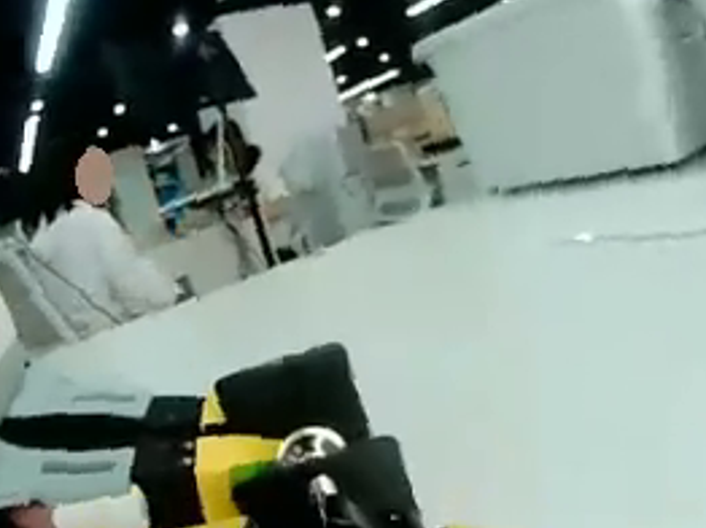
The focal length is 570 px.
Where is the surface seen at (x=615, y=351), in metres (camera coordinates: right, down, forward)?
(0.122, 0.041, 0.244)

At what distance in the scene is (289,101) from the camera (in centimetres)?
497.2

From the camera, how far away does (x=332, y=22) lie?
17.359ft

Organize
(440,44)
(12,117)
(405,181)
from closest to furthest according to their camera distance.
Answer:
(440,44)
(405,181)
(12,117)

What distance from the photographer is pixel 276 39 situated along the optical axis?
496.9 cm

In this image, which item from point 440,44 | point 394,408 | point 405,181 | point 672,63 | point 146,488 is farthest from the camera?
point 405,181

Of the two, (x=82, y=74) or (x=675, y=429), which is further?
(x=82, y=74)

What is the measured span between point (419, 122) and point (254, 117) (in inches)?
57.79

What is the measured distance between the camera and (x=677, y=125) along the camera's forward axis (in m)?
0.66

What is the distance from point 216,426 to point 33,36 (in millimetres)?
4716

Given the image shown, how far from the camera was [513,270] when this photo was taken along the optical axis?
438mm

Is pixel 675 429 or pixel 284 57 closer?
pixel 675 429

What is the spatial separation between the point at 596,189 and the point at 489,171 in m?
0.26

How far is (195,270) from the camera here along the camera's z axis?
216.9cm

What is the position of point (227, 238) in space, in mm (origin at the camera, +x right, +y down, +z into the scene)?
(-493, -100, 2209)

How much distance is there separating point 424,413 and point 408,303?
19.6cm

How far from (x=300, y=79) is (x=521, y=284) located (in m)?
4.97

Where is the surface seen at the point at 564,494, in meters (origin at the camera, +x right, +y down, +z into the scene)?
(0.066, 0.072, 0.159)

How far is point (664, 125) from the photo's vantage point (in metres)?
0.65

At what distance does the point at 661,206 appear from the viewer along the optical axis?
491 millimetres

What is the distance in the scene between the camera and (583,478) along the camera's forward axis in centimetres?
16.4

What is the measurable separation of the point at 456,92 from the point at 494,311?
618mm

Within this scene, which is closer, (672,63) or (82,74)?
(672,63)
